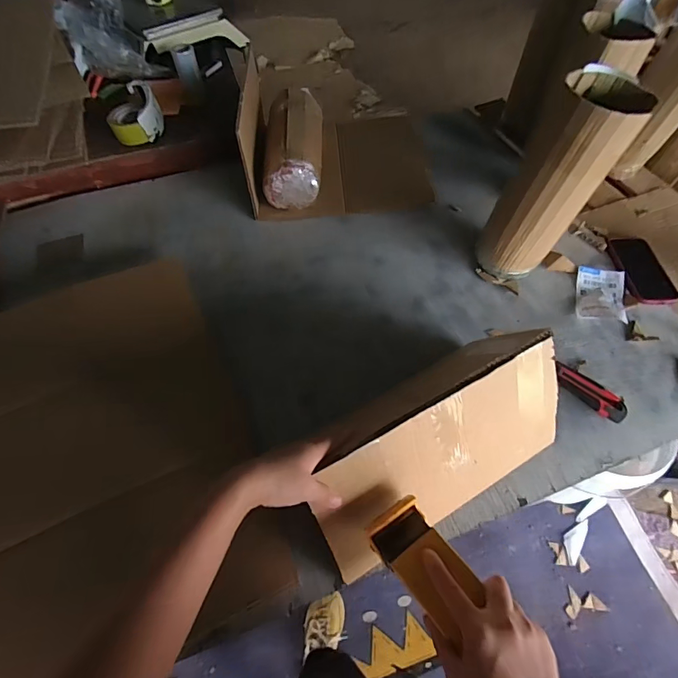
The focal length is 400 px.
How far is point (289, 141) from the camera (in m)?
0.837
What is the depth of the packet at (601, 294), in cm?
72.5
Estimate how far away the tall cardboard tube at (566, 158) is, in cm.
64.4
